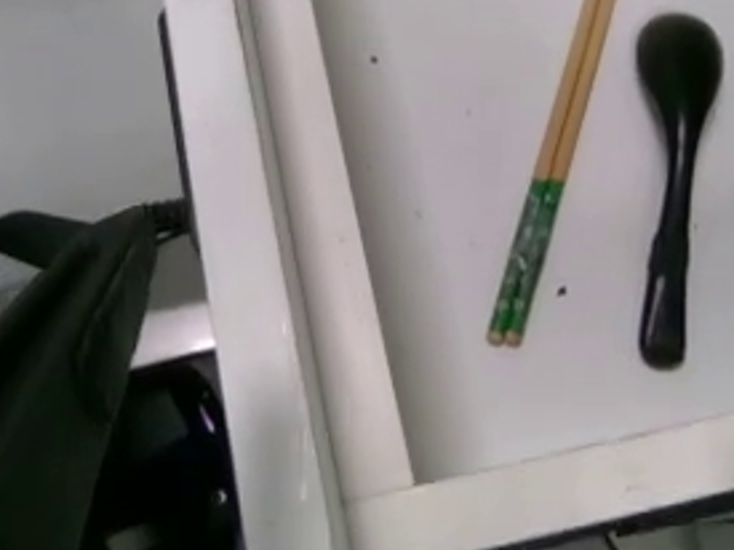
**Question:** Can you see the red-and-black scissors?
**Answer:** no

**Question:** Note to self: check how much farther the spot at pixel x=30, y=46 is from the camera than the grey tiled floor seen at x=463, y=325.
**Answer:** not in frame

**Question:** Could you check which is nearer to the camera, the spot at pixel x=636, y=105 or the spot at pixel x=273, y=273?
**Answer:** the spot at pixel x=273, y=273

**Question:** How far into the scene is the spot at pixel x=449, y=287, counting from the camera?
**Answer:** 365 millimeters

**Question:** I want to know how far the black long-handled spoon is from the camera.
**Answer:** 349 millimeters

